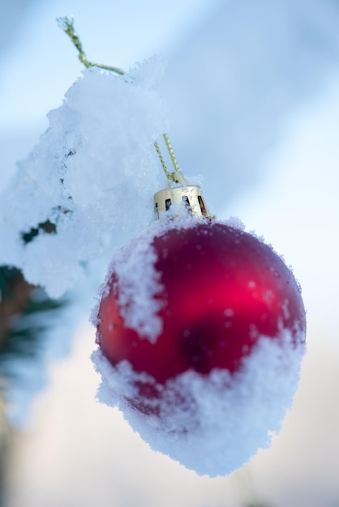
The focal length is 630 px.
Can u tell how long the christmas ball ornament @ (199, 334) is
Tell me briefly. -> My estimate is 0.083 m.
i need the depth for the gold hanging string @ (87, 65)
Tell me briefly. -> It's roughly 0.217 m from the lens.
Give me the width of the red christmas ornament @ (201, 303), please. Tell me briefly. -> About 0.053 m across.
I'm curious how wide the christmas ball ornament @ (199, 334) is. Tell me briefly. -> Close to 0.057 m.
